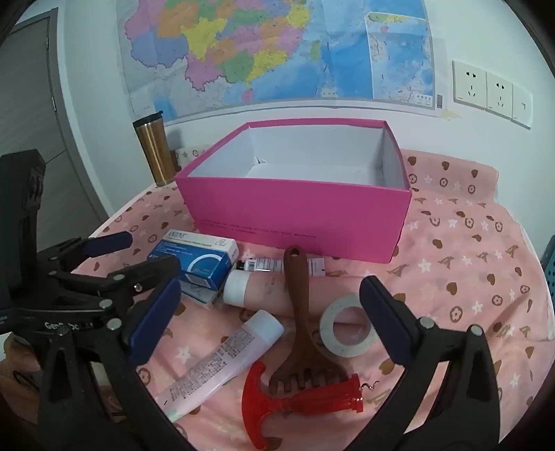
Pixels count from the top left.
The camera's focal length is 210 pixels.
Where along the depth axis is the spot at (299, 318), counting from the camera? (Unit: m) Number only.
Answer: 0.18
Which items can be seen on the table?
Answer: The table holds a pink box, a brown cylindrical container, a small blue and white box, a pale tube with a blue cap, a pinkish cylinder, a brown slotted utensil, a white ring and a red object with a handle.
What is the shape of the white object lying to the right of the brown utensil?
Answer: The white object is ring-shaped.
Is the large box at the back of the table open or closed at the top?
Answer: The large box is open at the top.
